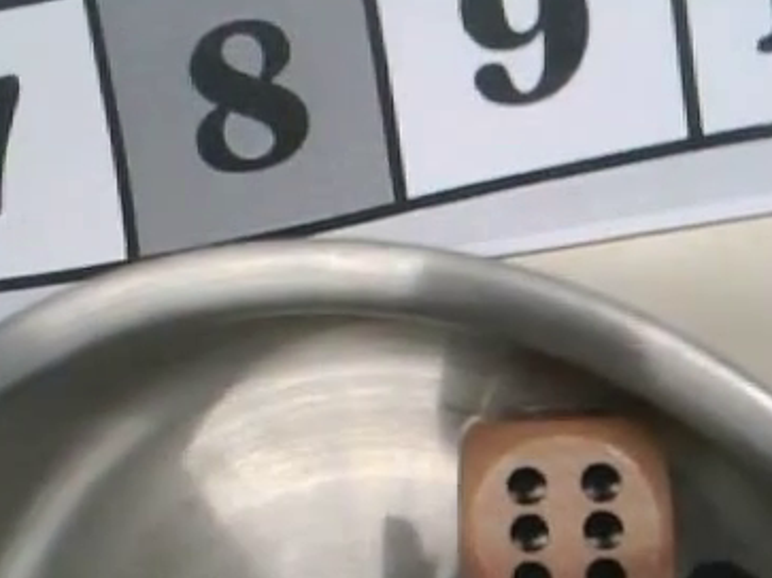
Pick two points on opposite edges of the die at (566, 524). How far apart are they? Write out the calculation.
Actual size ≈ 2.8 cm
Edge pixels: (460, 528), (673, 520)
Size in pixels = √((673 - 460)² + (528 - 520)²) = 213 px
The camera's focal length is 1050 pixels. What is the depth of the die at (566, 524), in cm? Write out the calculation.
Distance = focal length · actual size / size in pixels = 1050 · 2.8 / 213 = 13.8 cm
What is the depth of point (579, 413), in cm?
15.1
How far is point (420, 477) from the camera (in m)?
0.17
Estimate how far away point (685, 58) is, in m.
0.16
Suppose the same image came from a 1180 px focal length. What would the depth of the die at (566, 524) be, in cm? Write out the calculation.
Distance = focal length · actual size / size in pixels = 1180 · 2.8 / 213 = 15.5 cm
